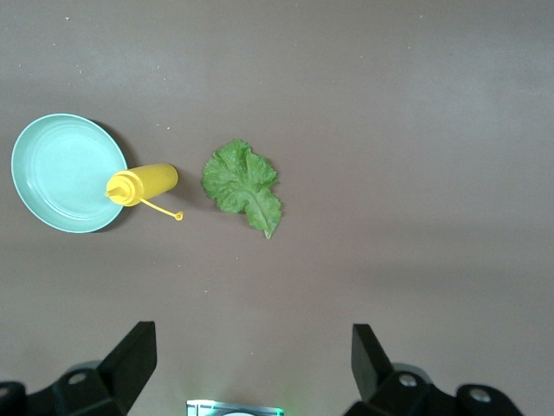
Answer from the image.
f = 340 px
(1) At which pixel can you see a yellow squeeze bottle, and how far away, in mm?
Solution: (143, 184), 447 millimetres
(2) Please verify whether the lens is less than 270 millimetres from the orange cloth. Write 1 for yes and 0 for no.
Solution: not in frame
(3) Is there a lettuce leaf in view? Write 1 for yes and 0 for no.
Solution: 1
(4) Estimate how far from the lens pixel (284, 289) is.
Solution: 603 millimetres
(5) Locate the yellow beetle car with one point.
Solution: no yellow beetle car visible
